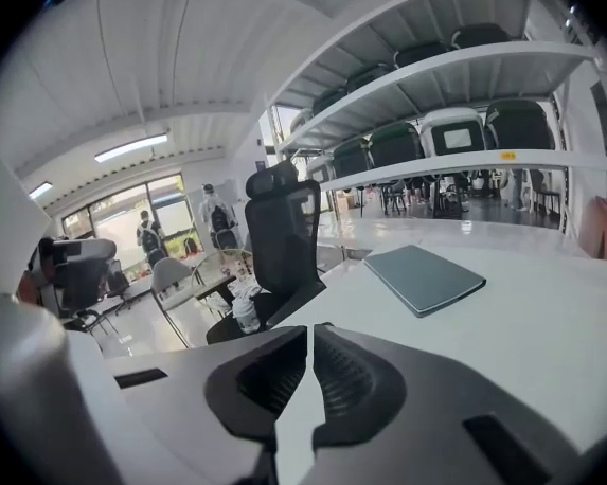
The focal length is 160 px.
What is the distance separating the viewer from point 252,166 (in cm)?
479.5

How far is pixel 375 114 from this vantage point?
36.91 inches

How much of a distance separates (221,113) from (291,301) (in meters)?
3.359

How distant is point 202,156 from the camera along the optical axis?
376.0 centimetres

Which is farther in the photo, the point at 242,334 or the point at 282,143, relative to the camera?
the point at 282,143

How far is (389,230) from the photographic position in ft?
3.734

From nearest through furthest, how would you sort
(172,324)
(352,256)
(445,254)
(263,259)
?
(445,254)
(263,259)
(172,324)
(352,256)

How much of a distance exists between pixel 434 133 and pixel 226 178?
4.911 metres

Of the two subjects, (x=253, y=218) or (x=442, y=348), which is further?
(x=253, y=218)

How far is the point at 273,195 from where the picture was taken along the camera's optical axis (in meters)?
0.872

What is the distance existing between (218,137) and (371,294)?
185.59 inches

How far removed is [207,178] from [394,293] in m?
5.055

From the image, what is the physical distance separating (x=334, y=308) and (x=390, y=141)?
3.100 feet

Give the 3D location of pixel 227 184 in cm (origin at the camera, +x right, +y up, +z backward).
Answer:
(-207.4, 158.0, -403.5)

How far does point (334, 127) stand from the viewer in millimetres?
1107

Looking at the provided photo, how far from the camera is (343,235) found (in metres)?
1.212

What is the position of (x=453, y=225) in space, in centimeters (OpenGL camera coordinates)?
(111.2, 13.9, -92.6)

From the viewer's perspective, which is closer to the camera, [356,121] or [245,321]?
[245,321]

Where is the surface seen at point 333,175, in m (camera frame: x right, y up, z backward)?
(0.229, 0.526, -1.193)

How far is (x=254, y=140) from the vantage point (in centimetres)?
473.3

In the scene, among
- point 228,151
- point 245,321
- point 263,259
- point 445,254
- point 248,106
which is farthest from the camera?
point 228,151

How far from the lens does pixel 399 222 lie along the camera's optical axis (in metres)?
1.249

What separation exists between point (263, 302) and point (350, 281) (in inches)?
30.23
